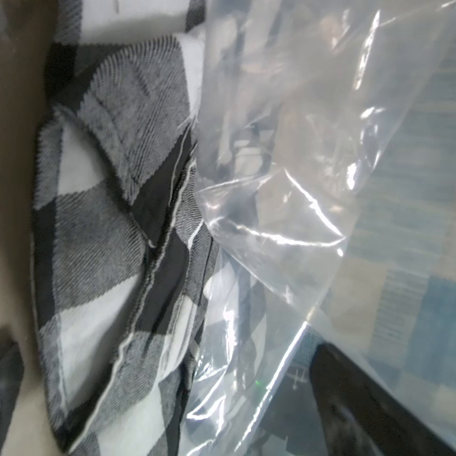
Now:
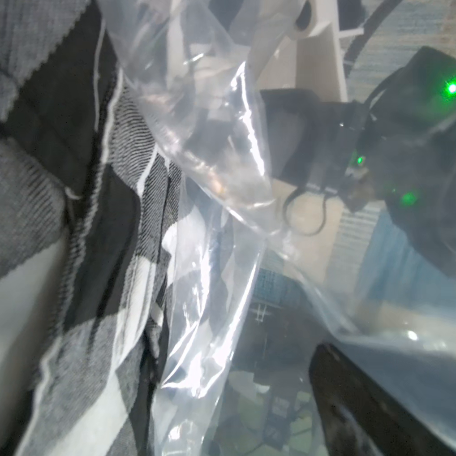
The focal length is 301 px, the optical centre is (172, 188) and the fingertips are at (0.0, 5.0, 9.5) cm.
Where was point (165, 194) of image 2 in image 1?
[208, 250]
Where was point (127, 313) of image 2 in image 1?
[172, 338]
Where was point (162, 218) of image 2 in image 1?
[204, 269]
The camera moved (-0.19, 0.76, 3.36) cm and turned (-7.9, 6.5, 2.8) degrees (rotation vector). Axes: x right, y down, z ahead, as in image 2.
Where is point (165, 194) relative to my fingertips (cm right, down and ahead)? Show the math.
Same point in image 1: (208, 250)
Lens distortion: small, but non-square pixels can throw off triangulation
Estimated depth ≈ 11.7 cm
Right of the camera = (x - centre x) × depth / focal length = (165 - 172) × 11.7 / 301 = -0.3 cm
Down from the camera = (y - centre y) × depth / focal length = (194 - 188) × 11.7 / 301 = 0.2 cm
Offset = (right, down, depth) - fingertips = (-0.3, 0.2, 11.7) - (0.0, 5.0, 9.5) = (-0.3, -4.8, 2.2) cm
Is that point where the fingertips would close? no
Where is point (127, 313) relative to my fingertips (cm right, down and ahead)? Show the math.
Same point in image 1: (172, 338)
Lens distortion: small, but non-square pixels can throw off triangulation
Estimated depth ≈ 9.4 cm
Right of the camera ≈ -1.4 cm
Down from the camera ≈ 3.7 cm
Offset = (right, down, depth) - fingertips = (-1.4, 3.7, 9.4) - (0.0, 5.0, 9.5) = (-1.4, -1.3, -0.1) cm
Is that point where the fingertips would close? maybe
